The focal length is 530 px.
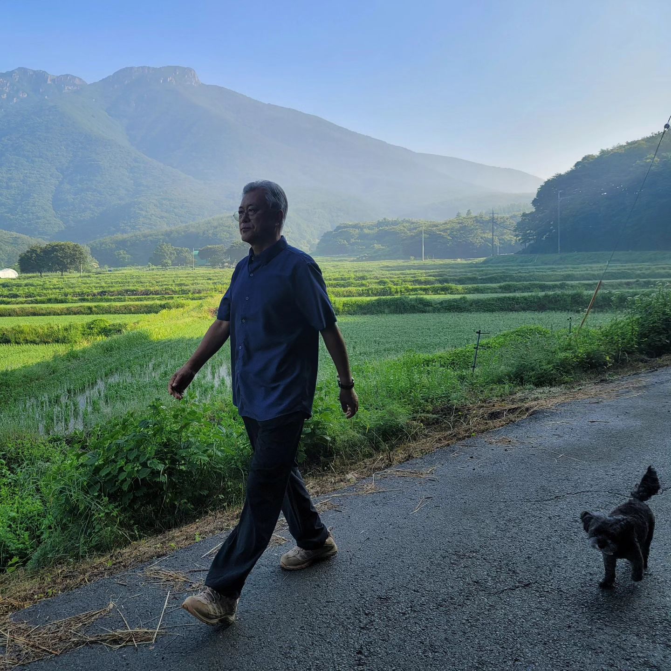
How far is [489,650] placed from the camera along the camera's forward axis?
1948 millimetres

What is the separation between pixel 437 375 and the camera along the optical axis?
6484mm

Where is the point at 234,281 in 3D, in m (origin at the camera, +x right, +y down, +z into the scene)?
(-0.47, -0.26, 2.49)

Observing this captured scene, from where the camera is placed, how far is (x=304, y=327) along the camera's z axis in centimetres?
231

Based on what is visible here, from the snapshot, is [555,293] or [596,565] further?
[555,293]

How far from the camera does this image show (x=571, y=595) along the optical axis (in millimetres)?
2264

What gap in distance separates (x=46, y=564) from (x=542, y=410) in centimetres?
451

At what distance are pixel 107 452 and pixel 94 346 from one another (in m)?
11.6

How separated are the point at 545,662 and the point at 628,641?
350mm

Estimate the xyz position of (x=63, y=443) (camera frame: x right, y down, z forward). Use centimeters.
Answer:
(-316, 125, 615)

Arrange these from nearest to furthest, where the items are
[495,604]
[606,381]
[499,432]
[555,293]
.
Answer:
[495,604] → [499,432] → [606,381] → [555,293]

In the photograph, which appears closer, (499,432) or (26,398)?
(499,432)

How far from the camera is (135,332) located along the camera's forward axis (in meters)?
15.7

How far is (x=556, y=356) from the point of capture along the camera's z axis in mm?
7090

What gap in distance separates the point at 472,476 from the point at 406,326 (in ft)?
43.0

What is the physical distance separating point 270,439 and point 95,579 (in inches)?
52.7

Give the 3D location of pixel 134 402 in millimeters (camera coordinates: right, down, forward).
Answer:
(-3060, 1027, 8078)

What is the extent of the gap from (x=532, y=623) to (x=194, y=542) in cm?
185

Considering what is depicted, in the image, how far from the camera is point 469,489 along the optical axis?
3.57m

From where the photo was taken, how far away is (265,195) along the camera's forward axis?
2.32 meters

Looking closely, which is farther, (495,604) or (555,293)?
(555,293)

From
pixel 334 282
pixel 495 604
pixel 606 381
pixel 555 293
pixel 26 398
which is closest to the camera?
pixel 495 604

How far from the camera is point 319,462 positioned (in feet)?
14.7
